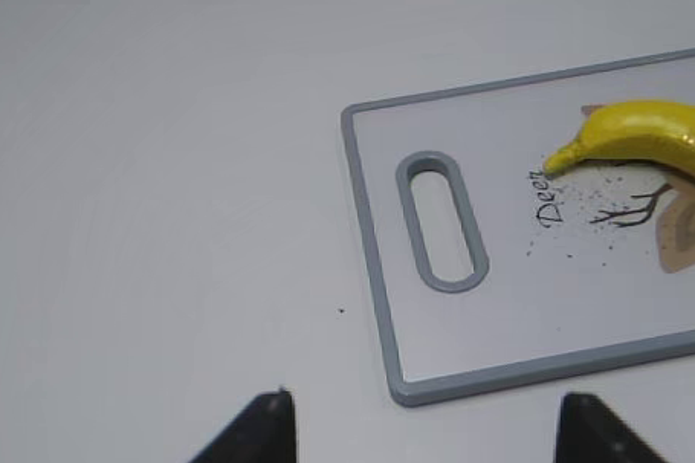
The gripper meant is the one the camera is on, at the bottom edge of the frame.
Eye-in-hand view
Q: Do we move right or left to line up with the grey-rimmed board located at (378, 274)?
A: left
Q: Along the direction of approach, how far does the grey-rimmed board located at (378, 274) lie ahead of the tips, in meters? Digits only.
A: 0.290
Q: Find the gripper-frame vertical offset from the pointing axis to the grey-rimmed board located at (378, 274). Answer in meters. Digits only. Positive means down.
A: 0.088
